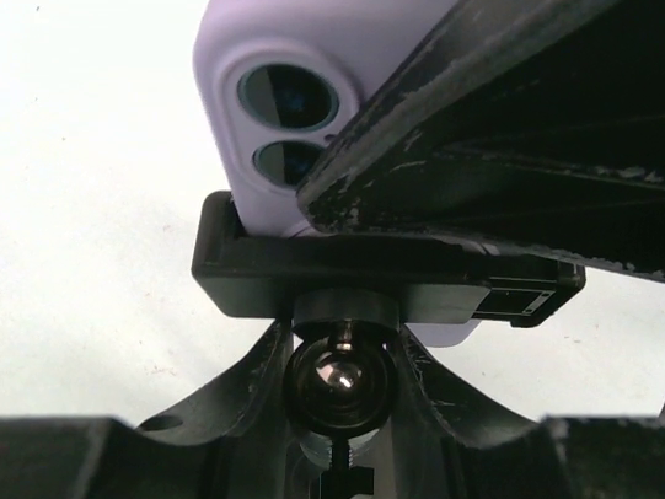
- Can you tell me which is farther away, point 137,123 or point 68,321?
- Point 137,123
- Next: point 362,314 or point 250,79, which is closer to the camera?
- Point 250,79
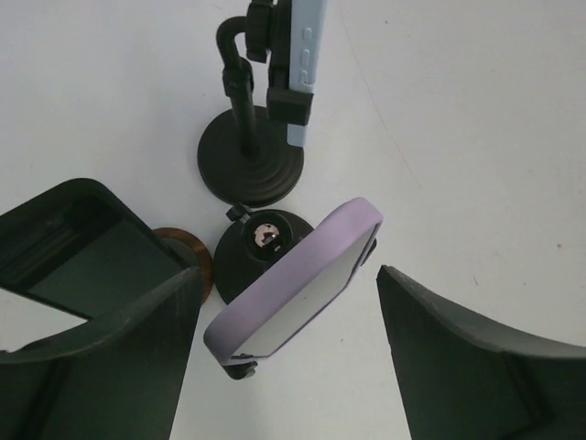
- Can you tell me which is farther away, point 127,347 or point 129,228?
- Point 129,228
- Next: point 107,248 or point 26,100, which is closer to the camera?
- Point 107,248
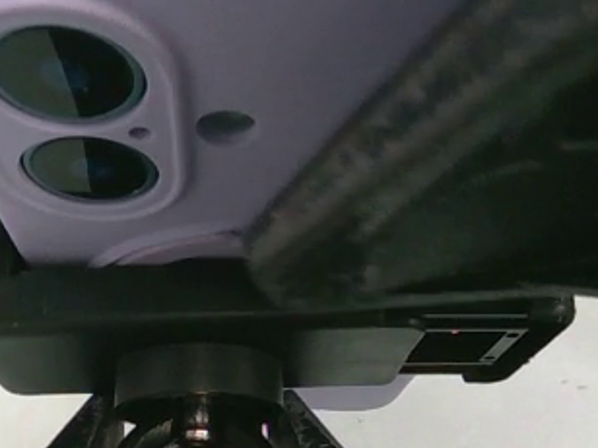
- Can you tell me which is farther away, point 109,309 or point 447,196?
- Point 109,309
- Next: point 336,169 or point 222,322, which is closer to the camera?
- Point 336,169
